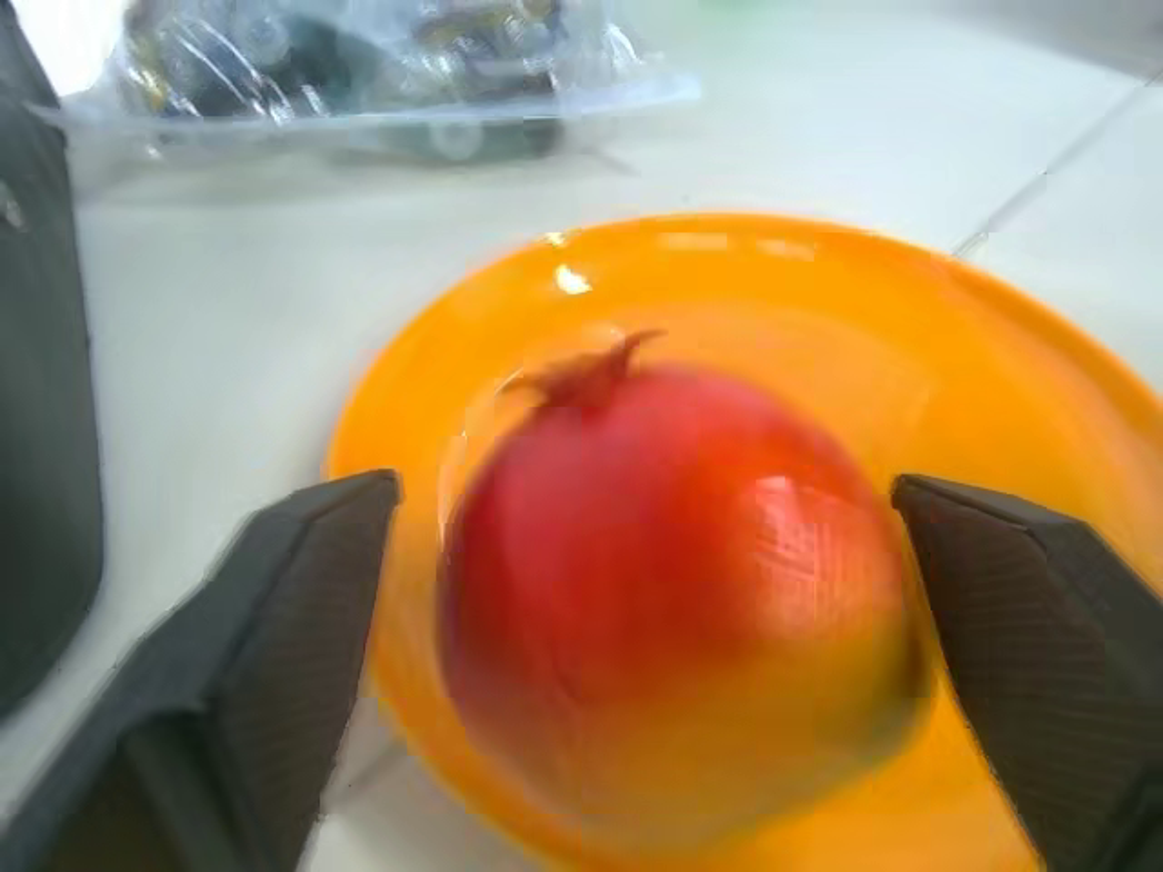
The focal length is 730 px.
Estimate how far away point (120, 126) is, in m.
0.296
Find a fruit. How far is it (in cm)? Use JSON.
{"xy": [680, 653], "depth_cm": 7.8}
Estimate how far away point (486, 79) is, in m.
0.307
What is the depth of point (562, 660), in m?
0.082
